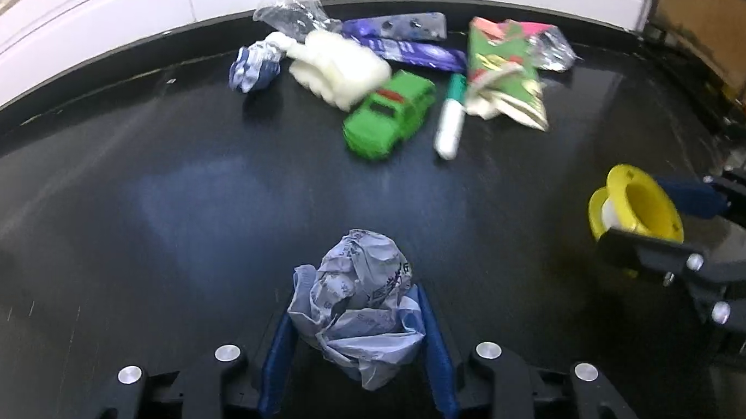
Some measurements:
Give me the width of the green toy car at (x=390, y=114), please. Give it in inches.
1.6 inches
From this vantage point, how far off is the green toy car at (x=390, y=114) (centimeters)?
21.1 centimeters
